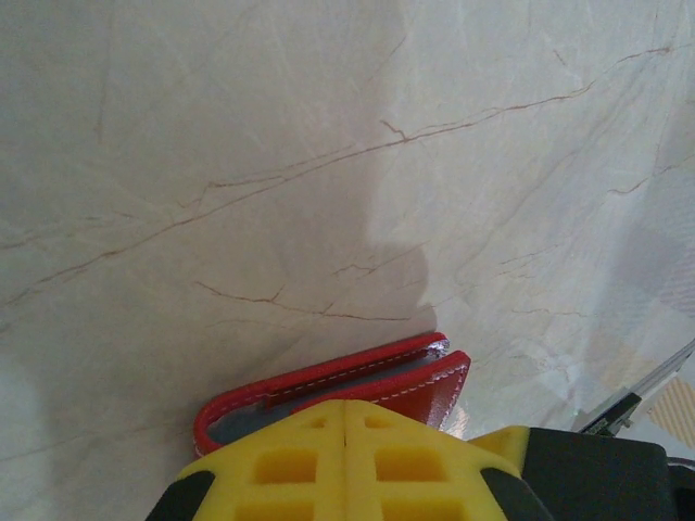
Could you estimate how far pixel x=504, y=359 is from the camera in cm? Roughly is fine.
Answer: Estimated at 17 centimetres.
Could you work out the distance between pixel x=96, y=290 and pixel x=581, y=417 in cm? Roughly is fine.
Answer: Approximately 39 centimetres.
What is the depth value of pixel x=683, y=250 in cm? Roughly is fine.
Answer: 25 centimetres or so.
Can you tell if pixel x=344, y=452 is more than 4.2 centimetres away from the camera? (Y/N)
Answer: Y
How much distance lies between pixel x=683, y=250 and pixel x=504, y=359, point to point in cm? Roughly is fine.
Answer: They're about 17 centimetres apart.
